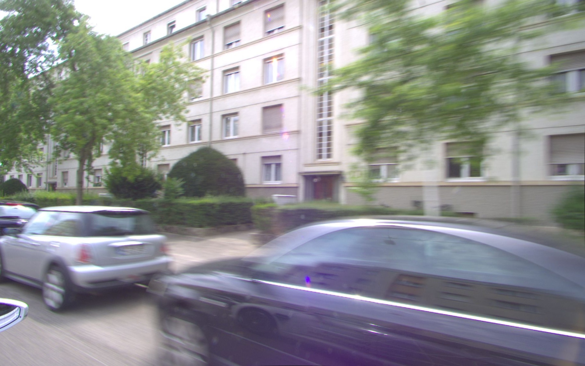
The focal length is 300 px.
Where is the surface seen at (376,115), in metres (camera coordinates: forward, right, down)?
(6.34, 1.76, -1.48)

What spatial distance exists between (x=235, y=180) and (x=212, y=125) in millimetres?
8501

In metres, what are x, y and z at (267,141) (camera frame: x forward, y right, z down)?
(18.65, -1.57, -2.84)

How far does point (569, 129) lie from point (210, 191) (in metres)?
14.3

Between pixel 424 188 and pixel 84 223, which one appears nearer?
pixel 84 223

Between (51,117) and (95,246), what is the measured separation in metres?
12.6

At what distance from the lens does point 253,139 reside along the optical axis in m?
19.3

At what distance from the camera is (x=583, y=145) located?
36.5ft

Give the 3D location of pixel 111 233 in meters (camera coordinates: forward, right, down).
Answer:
(4.51, -2.73, 0.64)

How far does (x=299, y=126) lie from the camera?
17532mm

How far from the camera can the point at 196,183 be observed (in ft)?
43.0

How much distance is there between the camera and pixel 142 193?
18381mm

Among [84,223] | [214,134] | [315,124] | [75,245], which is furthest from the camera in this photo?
[214,134]

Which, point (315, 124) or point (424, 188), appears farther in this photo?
point (315, 124)

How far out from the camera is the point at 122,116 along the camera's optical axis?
11625 millimetres

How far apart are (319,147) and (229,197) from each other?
8.56 m

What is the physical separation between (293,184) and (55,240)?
13.6 m

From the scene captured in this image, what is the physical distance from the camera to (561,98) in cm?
553

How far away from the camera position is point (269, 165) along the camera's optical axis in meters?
19.1

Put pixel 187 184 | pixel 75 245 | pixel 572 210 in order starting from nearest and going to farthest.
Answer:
pixel 75 245
pixel 572 210
pixel 187 184

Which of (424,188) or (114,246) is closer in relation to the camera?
(114,246)

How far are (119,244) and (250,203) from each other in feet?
30.0

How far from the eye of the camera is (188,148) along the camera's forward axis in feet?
74.2
